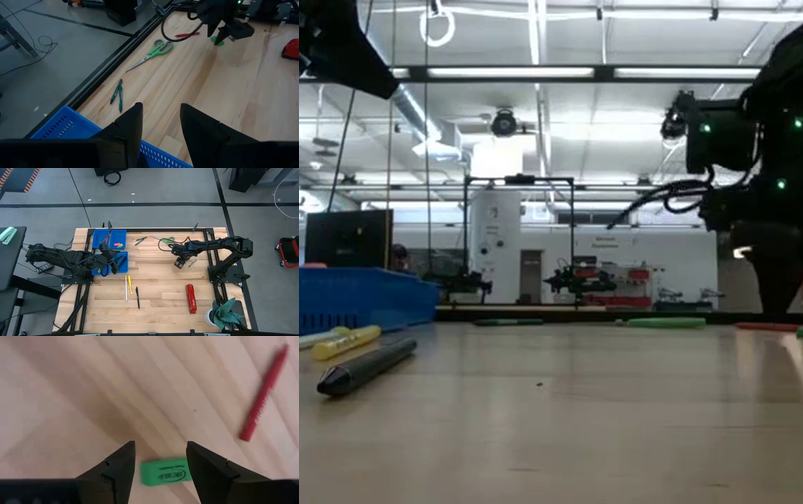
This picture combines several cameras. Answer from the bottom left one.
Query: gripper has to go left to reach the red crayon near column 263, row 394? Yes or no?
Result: No.
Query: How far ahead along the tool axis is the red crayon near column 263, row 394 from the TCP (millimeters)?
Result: Approx. 36 millimeters.
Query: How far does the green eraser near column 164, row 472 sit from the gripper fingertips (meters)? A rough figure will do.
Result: Approx. 0.03 meters.
